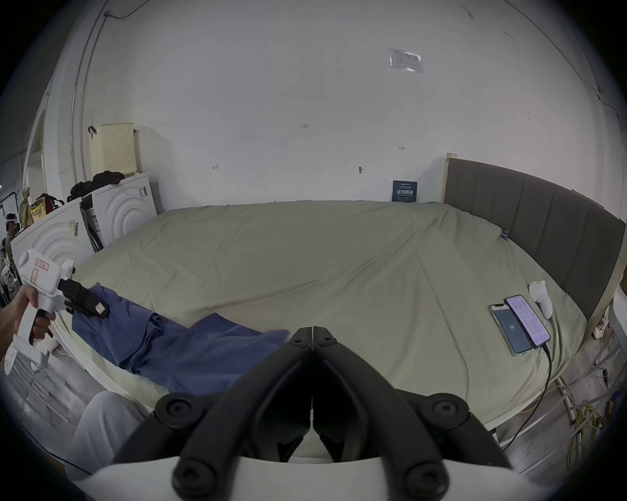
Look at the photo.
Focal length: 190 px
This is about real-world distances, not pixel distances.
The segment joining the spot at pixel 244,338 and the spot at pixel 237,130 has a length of 1.266 metres.
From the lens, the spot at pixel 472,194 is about 0.762 metres away.
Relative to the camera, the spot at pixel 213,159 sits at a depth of 1.141 metres.
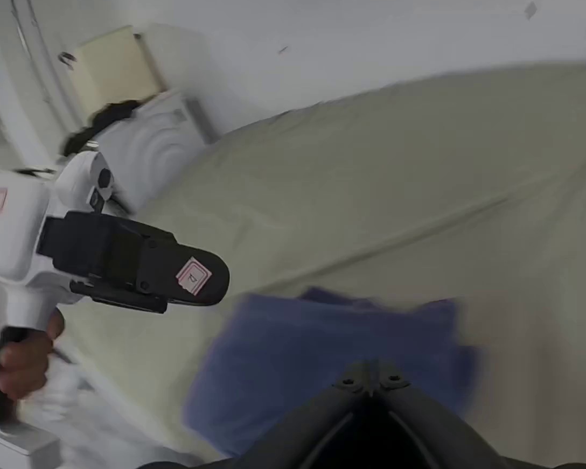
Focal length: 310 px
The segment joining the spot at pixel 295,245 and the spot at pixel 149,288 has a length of 0.258 metres.
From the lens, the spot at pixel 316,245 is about 0.395 metres away.
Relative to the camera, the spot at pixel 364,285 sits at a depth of 0.301 metres.
